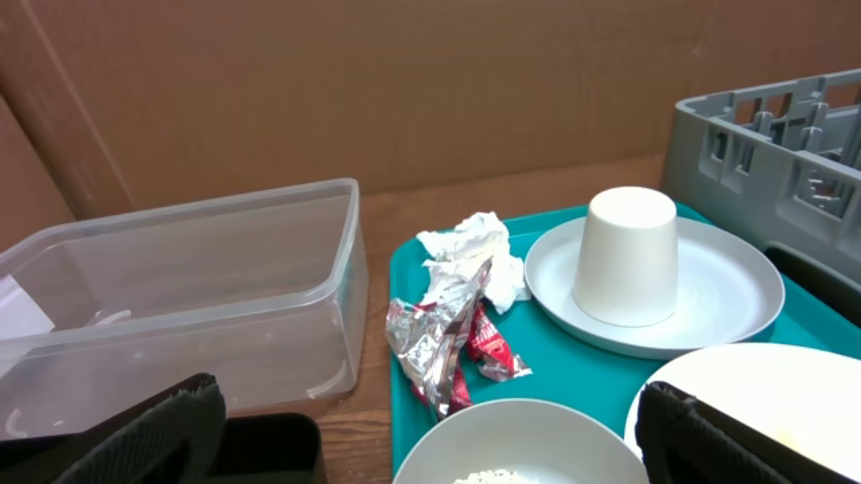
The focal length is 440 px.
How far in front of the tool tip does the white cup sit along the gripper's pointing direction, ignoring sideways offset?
19.2 centimetres
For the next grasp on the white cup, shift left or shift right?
Right
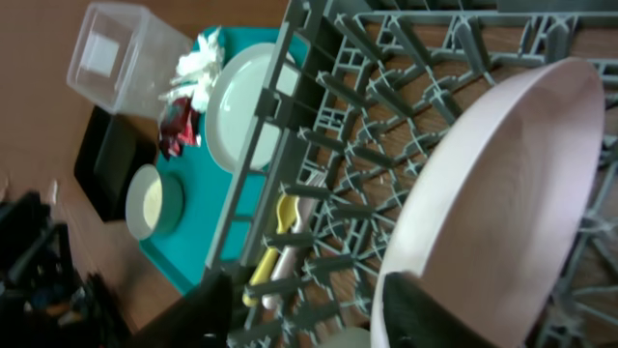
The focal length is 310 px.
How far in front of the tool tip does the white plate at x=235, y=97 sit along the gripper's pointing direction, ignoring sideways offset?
41.0 centimetres
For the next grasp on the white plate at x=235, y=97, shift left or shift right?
Left
